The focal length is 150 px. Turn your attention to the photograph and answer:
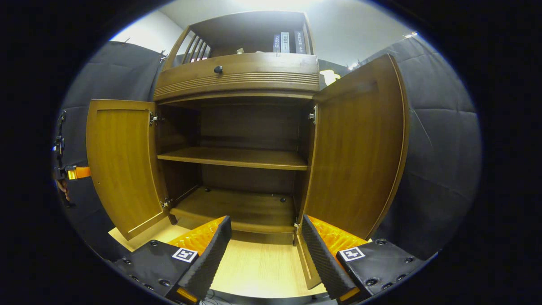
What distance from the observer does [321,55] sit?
43.33 inches

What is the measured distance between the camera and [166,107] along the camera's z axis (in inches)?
16.24

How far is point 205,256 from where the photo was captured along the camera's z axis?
0.059 m

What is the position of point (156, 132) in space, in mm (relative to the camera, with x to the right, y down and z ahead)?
(-403, -85, 388)

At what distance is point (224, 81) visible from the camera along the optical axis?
0.338 meters

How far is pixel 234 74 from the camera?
1.113 feet

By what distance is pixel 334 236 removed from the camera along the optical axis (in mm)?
88

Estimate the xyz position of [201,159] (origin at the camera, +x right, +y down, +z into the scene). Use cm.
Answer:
(-21.8, 2.4, 41.3)

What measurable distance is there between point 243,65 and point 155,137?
0.397 meters

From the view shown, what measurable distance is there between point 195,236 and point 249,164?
32.9 centimetres

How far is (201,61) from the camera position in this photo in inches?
12.21

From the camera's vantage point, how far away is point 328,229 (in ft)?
0.329

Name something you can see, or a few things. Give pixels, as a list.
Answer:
- light wooden board floor (256, 267)

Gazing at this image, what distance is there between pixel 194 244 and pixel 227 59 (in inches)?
18.52

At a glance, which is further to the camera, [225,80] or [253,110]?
[253,110]

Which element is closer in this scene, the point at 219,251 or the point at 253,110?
the point at 219,251

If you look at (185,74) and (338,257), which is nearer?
(338,257)

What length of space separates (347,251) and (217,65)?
48.5 cm
